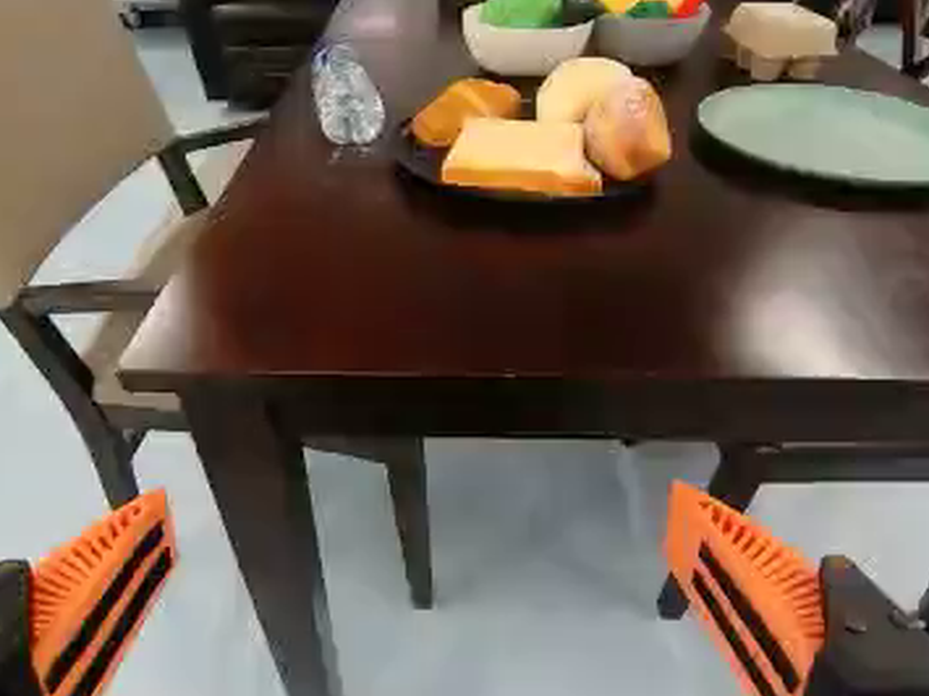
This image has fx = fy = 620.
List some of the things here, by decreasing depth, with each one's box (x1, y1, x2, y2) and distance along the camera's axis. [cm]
- gray bowl: [594, 5, 712, 68]; 78.3 cm
- white bowl: [463, 5, 594, 76]; 75.6 cm
- plastic water bottle: [311, 42, 385, 147]; 60.3 cm
- bread roll: [413, 78, 521, 149]; 60.0 cm
- bread roll: [536, 58, 631, 123]; 59.6 cm
- black plate: [390, 123, 654, 207]; 56.7 cm
- bread slice: [442, 118, 602, 196]; 51.0 cm
- bread roll: [584, 76, 673, 181]; 51.0 cm

